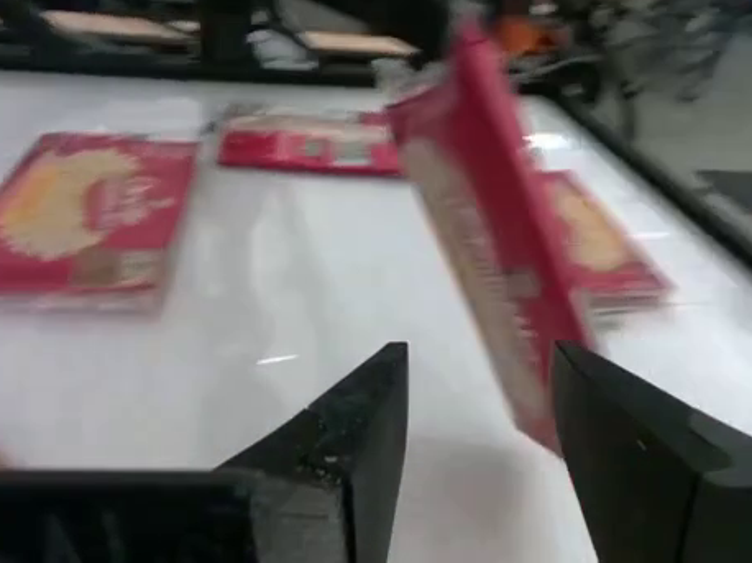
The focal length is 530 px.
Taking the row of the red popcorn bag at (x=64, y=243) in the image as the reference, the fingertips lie below it.
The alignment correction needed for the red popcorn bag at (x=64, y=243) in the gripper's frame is 20.4 centimetres to the left and 2.9 centimetres down.
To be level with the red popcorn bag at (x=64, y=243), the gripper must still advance 17.1 centimetres.
